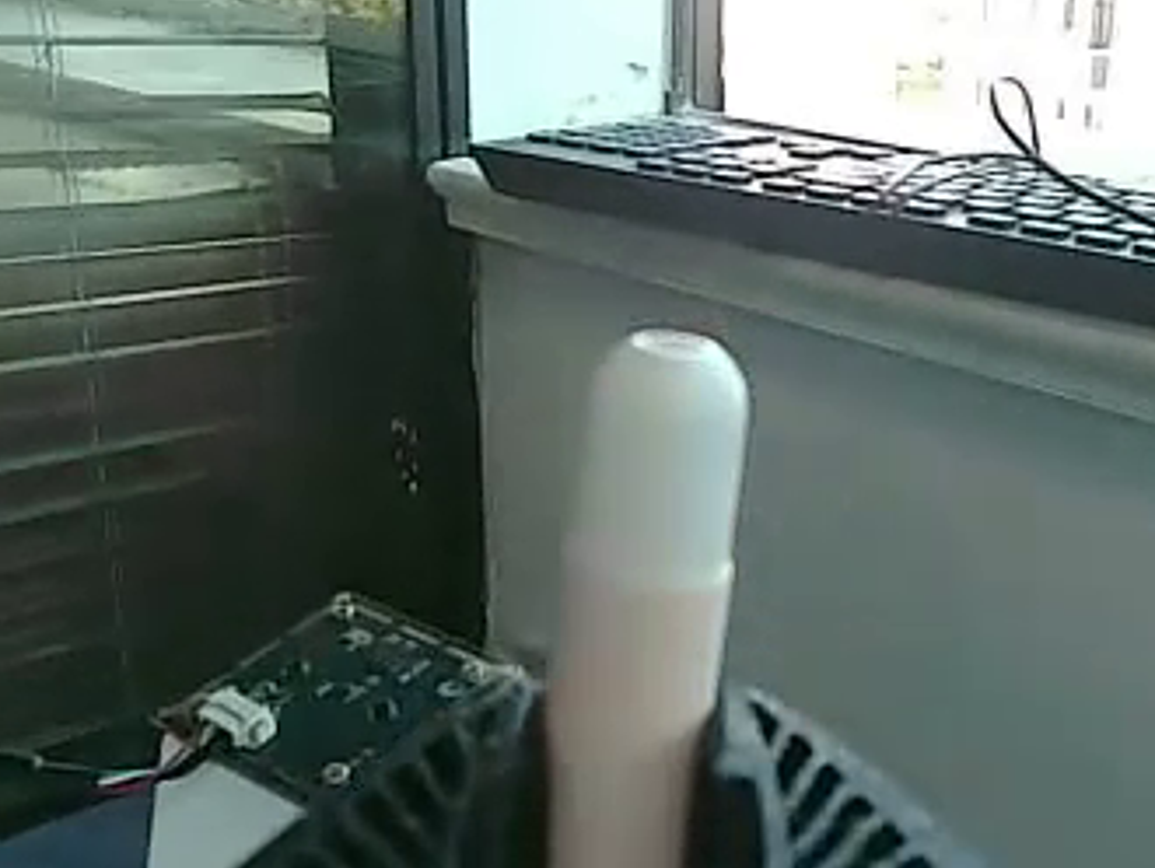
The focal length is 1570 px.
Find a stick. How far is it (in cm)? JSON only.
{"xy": [645, 537], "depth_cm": 11.4}
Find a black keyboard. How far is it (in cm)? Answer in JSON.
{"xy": [1093, 232], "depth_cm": 51.3}
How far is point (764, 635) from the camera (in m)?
0.705
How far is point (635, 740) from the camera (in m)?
0.119
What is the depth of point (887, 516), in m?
0.635
